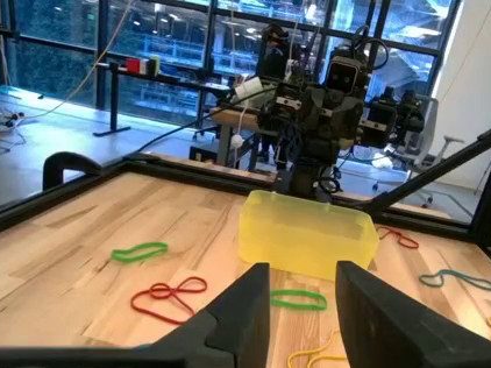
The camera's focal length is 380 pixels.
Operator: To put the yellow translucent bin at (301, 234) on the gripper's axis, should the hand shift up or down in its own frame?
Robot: down
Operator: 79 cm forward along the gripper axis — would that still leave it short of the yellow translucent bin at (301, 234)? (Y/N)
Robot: N
